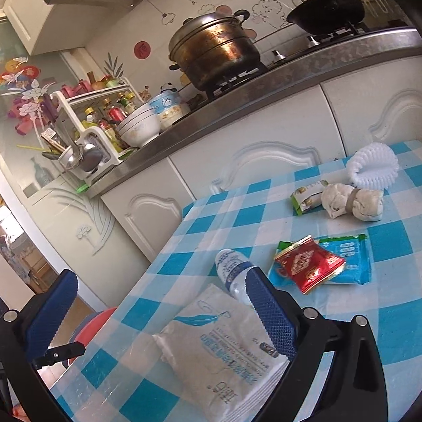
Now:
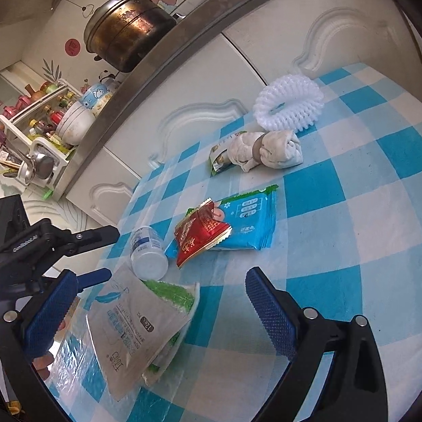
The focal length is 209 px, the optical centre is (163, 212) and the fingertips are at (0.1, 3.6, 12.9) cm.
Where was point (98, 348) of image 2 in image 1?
[190, 377]
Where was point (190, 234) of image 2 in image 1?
[312, 264]
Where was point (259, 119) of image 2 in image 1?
[353, 175]
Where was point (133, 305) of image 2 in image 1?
[243, 330]
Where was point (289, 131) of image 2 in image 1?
[380, 191]
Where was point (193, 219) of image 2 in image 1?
[310, 251]
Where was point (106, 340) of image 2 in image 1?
[204, 369]
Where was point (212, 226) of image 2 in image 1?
[333, 259]
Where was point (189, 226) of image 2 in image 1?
[308, 257]
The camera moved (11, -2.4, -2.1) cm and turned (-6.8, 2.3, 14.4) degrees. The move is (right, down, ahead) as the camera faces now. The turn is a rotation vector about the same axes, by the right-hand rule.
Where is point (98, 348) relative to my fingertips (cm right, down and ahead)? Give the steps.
In image 1: (190, 377)
Lens distortion: too large to triangulate
Estimated depth ≈ 16.5 cm
Right of the camera ≈ -6.4 cm
Down from the camera ≈ 13.3 cm
From the fingertips = (right, down, depth) - fingertips = (-6.4, 13.3, 16.5) - (0.1, 3.6, 12.9) = (-6.5, 9.7, 3.6) cm
Between the fingers? no
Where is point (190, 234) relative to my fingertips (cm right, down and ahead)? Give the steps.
In image 1: (312, 264)
Lens distortion: too large to triangulate
Estimated depth ≈ 17.8 cm
Right of the camera = (x - centre x) · depth / focal length = (190 - 163) · 17.8 / 209 = 2.3 cm
Down from the camera = (y - centre y) · depth / focal length = (234 - 212) · 17.8 / 209 = 1.9 cm
From the fingertips = (right, down, depth) - fingertips = (2.3, 1.9, 17.8) - (0.1, 3.6, 12.9) = (2.2, -1.7, 4.9) cm
Between the fingers? no
